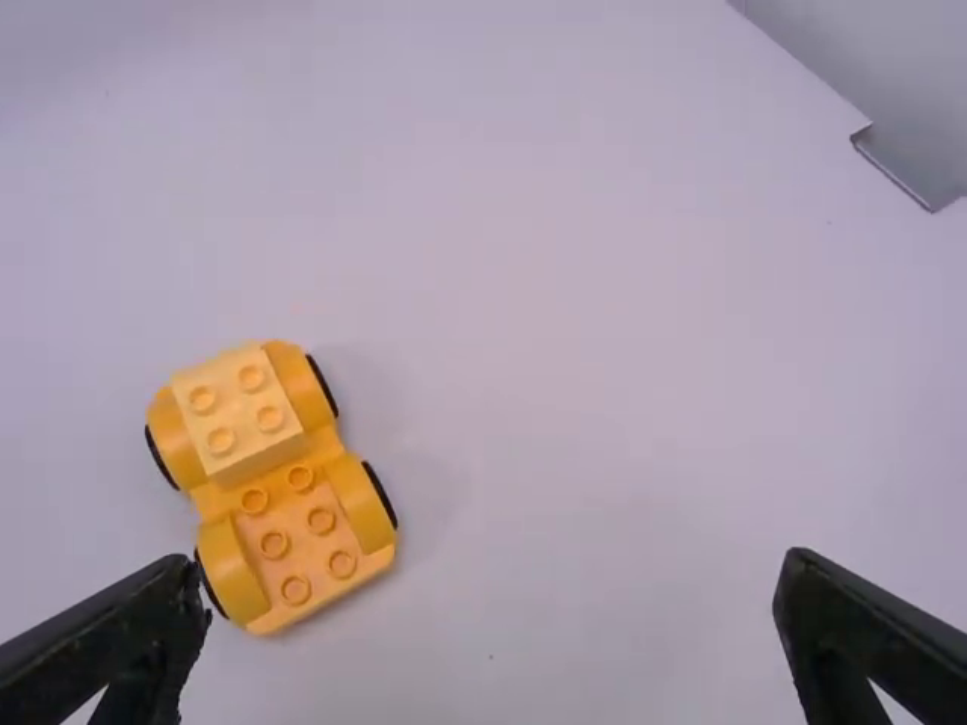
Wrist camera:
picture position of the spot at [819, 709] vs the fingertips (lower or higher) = Lower
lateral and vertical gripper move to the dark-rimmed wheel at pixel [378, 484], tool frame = Left by 37 mm and down by 48 mm
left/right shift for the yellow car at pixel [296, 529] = Left by 62 mm
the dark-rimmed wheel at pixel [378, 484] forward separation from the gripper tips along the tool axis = 91 mm
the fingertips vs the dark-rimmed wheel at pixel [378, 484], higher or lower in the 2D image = Lower
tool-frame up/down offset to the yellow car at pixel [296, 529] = Down by 57 mm
